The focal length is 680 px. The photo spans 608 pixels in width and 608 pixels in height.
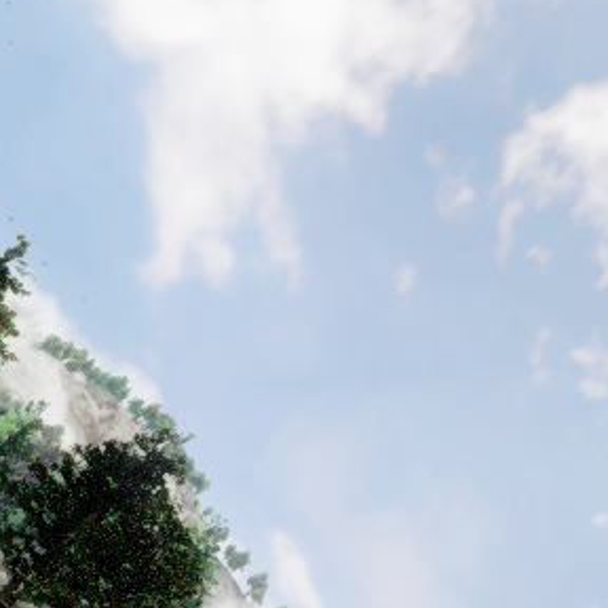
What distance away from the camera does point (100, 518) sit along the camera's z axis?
25.8 metres

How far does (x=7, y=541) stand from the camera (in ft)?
71.5

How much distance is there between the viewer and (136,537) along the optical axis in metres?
16.4

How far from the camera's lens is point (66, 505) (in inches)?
926

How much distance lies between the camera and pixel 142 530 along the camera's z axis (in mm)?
17004
